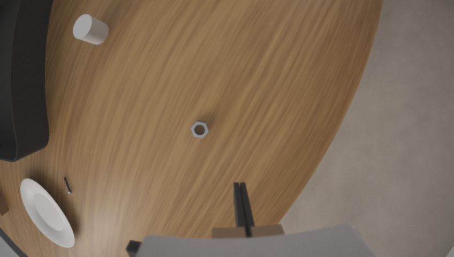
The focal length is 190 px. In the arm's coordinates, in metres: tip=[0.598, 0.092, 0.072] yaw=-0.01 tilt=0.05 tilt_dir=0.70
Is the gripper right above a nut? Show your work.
Nut: pixel (198, 134)
Spot straight below the gripper: (228, 145)
Offset right in the picture ≈ -0.030 m
Offset up in the picture ≈ 0.014 m
Picture right, in the arm's axes = (cos(yaw), sin(yaw)) = (cos(-0.01), sin(-0.01)) = (1.000, -0.010)
Picture up, in the arm's axes = (-sin(yaw), cos(yaw)) = (0.010, 1.000)
Move = offset right × picture right + offset up × picture up = -0.030 × (1.000, -0.010) + 0.014 × (0.010, 1.000) = (-0.030, 0.014) m
Goal = tip + move = (0.598, 0.092) + (-0.030, 0.014) = (0.568, 0.106) m
Length of the move = √((-0.030)² + 0.014²) = 0.033 m
Lined up (within 0.02 m)? 0.033 ≥ 0.02, so no
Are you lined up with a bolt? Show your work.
Bolt: pixel (67, 186)
Spot straight below the gripper: (228, 145)
Offset right in the picture ≈ -0.237 m
Offset up in the picture ≈ -0.064 m
Picture right, in the arm's axes = (cos(yaw), sin(yaw)) = (cos(-0.01), sin(-0.01)) = (1.000, -0.010)
Picture up, in the arm's axes = (-sin(yaw), cos(yaw)) = (0.010, 1.000)
Move = offset right × picture right + offset up × picture up = -0.237 × (1.000, -0.010) + (-0.064) × (0.010, 1.000) = (-0.238, -0.062) m
Goal = tip + move = (0.598, 0.092) + (-0.238, -0.062) = (0.360, 0.030) m
Length of the move = √((-0.238)² + (-0.062)²) = 0.246 m
Lined up (within 0.02 m)? 0.246 ≥ 0.02, so no
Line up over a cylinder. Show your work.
Cylinder: pixel (90, 29)
Spot straight below the gripper: (228, 145)
Offset right in the picture ≈ -0.139 m
Offset up in the picture ≈ 0.129 m
Picture right, in the arm's axes = (cos(yaw), sin(yaw)) = (cos(-0.01), sin(-0.01)) = (1.000, -0.010)
Picture up, in the arm's axes = (-sin(yaw), cos(yaw)) = (0.010, 1.000)
Move = offset right × picture right + offset up × picture up = -0.139 × (1.000, -0.010) + 0.129 × (0.010, 1.000) = (-0.138, 0.130) m
Goal = tip + move = (0.598, 0.092) + (-0.138, 0.130) = (0.460, 0.222) m
Length of the move = √((-0.138)² + 0.130²) = 0.190 m
Already lined up (within 0.02 m)? 0.190 ≥ 0.02, so no
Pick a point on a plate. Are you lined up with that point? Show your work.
Plate: pixel (46, 213)
Spot straight below the gripper: (228, 145)
Offset right in the picture ≈ -0.343 m
Offset up in the picture ≈ -0.140 m
Picture right, in the arm's axes = (cos(yaw), sin(yaw)) = (cos(-0.01), sin(-0.01)) = (1.000, -0.010)
Picture up, in the arm's axes = (-sin(yaw), cos(yaw)) = (0.010, 1.000)
Move = offset right × picture right + offset up × picture up = -0.343 × (1.000, -0.010) + (-0.140) × (0.010, 1.000) = (-0.344, -0.137) m
Goal = tip + move = (0.598, 0.092) + (-0.344, -0.137) = (0.254, -0.045) m
Length of the move = √((-0.344)² + (-0.137)²) = 0.370 m
Lined up (within 0.02 m)? 0.370 ≥ 0.02, so no
